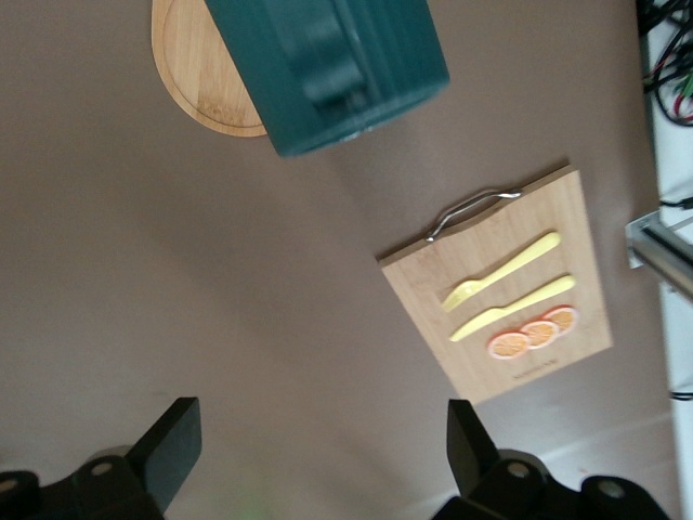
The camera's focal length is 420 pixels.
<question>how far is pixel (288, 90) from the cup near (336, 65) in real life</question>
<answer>About 19mm.</answer>
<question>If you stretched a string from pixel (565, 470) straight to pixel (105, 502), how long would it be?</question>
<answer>Roughly 1006mm.</answer>
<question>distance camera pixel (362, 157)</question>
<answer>The camera is 425mm from pixel (362, 157).</answer>
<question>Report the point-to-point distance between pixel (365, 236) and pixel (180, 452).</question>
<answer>Somewhere around 364mm.</answer>
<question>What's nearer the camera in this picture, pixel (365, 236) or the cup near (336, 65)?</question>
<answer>The cup near (336, 65) is the nearer one.</answer>
